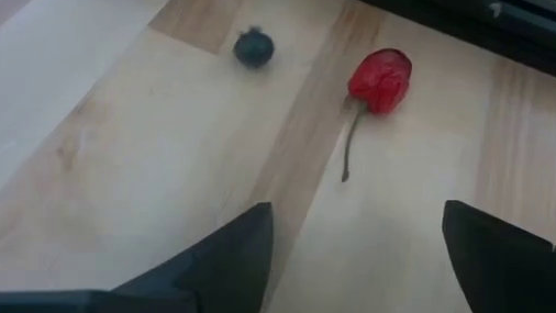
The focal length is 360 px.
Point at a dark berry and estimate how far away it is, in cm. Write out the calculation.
Location: (255, 48)
Edge pixels: (240, 34), (268, 62)
Apparent size = √((268 - 240)² + (62 - 34)²) = 40 px
Actual size ≈ 1.4 cm
Depth = focal length · actual size / apparent size = 360 · 1.4 / 40 = 12.6 cm
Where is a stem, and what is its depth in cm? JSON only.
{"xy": [354, 138], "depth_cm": 13.0}
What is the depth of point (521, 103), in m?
0.150
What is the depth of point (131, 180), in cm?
11.2
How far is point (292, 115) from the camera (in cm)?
13.1
